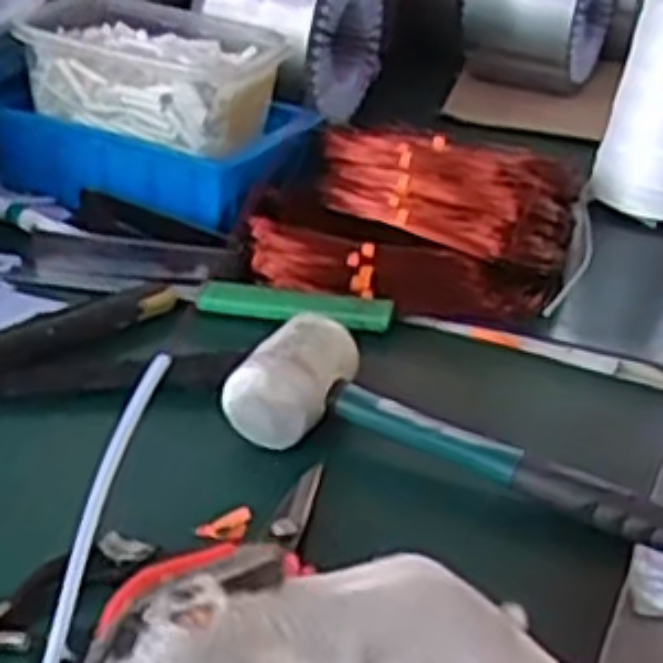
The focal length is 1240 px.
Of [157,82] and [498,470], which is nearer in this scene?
[498,470]

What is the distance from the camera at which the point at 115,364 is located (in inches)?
25.96

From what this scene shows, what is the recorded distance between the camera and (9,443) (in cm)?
63.1

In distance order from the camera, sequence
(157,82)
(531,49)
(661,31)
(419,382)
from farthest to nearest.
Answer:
(531,49) → (661,31) → (157,82) → (419,382)

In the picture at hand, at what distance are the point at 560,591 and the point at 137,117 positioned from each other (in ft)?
1.32

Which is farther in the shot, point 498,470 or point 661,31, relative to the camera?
point 661,31

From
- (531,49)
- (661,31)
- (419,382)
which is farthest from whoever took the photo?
(531,49)

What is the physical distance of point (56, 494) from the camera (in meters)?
0.64

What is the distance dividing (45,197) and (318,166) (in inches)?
7.19

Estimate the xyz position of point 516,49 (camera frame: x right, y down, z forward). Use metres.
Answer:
(0.168, -0.255, 1.129)

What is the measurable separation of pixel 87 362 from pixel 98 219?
0.562ft

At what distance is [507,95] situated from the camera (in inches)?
45.47

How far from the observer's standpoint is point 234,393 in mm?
608

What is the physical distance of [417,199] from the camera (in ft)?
2.53

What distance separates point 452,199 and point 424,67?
1.232 feet

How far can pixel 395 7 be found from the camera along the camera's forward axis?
3.408 feet

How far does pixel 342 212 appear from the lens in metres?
0.78

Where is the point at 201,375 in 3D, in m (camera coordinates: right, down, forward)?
(-0.068, 0.023, 0.652)

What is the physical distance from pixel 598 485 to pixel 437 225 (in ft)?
0.78

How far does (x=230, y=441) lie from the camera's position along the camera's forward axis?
0.62 m

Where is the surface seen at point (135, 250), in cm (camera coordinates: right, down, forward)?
(-11.8, -4.9, 75.5)

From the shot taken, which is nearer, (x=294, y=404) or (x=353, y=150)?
(x=294, y=404)

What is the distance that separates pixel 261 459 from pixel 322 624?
1.384 ft
